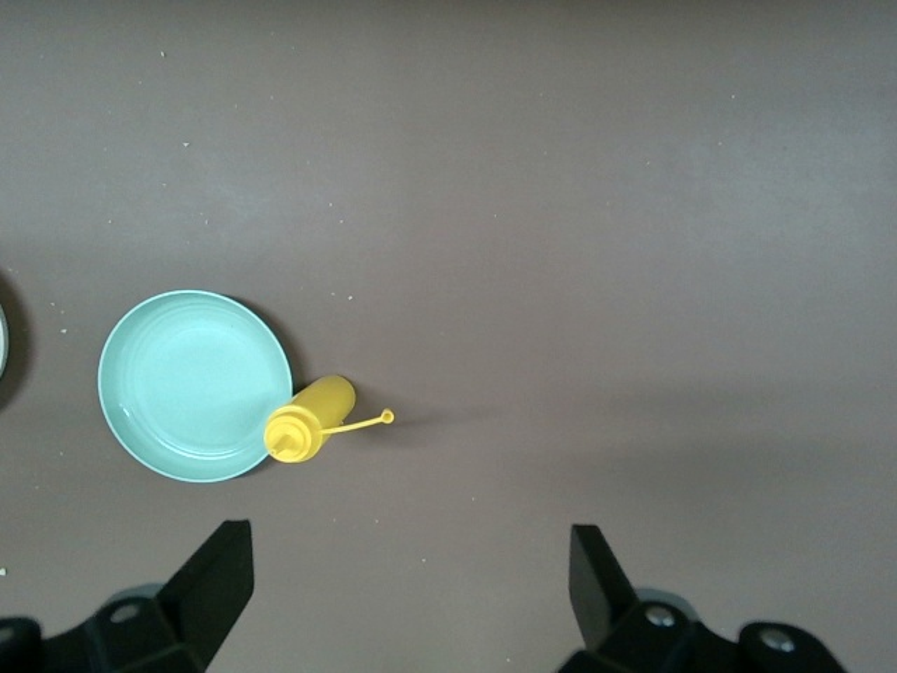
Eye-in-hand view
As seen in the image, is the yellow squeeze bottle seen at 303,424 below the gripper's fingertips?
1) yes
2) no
2)
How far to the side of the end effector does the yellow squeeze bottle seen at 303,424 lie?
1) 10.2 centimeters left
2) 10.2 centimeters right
1)
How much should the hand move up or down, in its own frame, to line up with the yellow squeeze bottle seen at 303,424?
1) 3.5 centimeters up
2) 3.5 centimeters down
2)
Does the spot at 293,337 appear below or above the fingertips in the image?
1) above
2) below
1)
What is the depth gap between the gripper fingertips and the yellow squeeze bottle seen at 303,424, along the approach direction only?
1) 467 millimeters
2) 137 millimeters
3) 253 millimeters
3)
